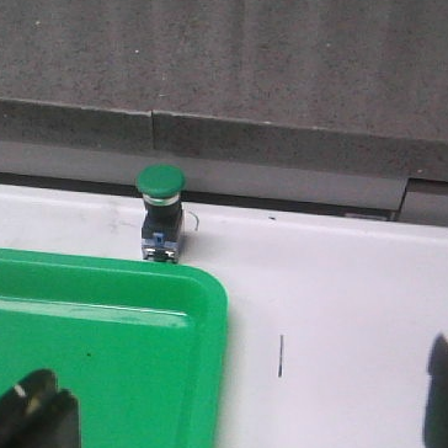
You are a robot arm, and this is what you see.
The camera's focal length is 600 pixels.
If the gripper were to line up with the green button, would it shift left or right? left
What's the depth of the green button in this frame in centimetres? 47.0 centimetres
